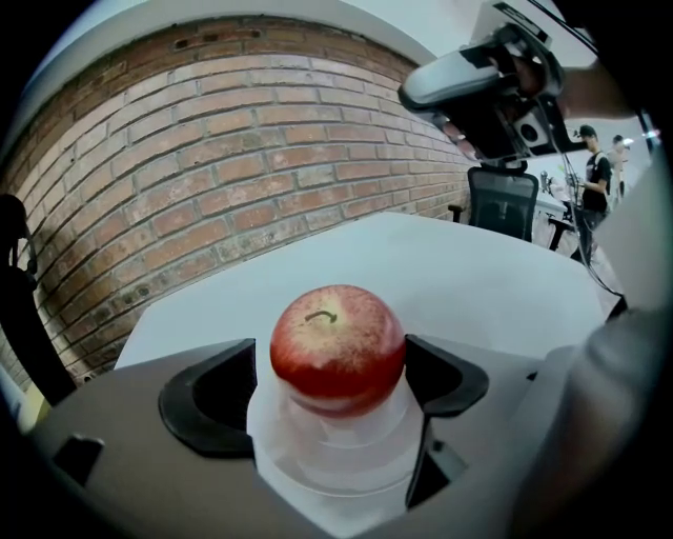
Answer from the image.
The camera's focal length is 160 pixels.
apple pixel ... (338, 346)
lens-to-pixel (338, 167) distance (m) ... 0.410
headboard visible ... No
nearer of pixel (289, 203) and pixel (240, 297) ... pixel (240, 297)
range pixel (323, 354) to the brick wall located at (209, 158) (m) ... 0.420
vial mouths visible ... No
